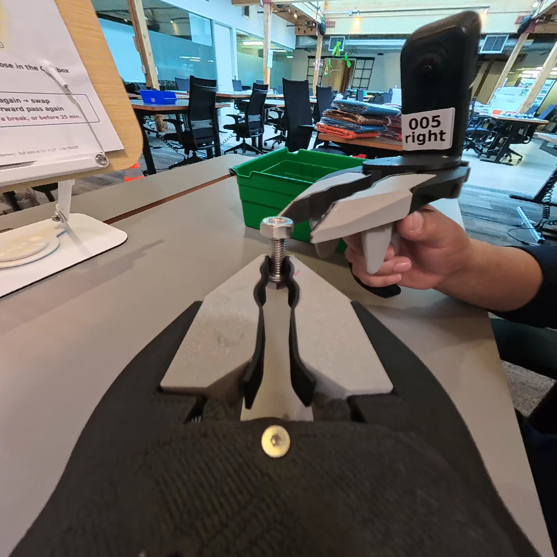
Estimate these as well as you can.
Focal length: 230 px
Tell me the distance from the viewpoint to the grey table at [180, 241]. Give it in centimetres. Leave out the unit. 38
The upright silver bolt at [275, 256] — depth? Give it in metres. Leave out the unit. 0.13
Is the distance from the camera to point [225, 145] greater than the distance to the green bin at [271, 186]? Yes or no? yes
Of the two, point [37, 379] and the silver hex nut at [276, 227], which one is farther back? point [37, 379]
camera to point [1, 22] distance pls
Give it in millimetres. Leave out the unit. 214
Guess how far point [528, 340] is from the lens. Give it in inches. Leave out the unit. 13
